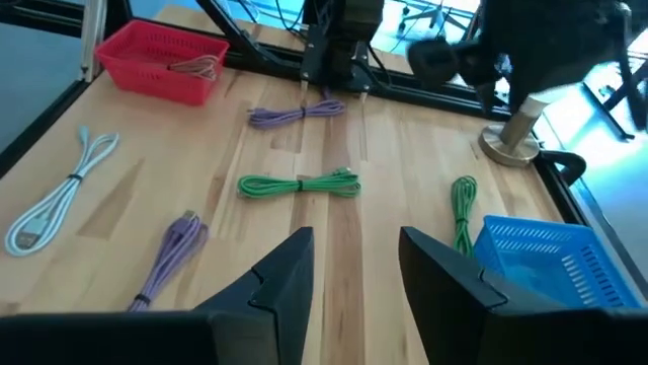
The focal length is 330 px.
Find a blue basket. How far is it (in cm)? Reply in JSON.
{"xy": [548, 254], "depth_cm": 43.3}
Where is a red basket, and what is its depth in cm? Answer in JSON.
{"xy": [147, 46], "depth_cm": 52.9}
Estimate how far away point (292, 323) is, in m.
0.071
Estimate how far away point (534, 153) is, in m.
0.551
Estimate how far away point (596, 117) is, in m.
2.751
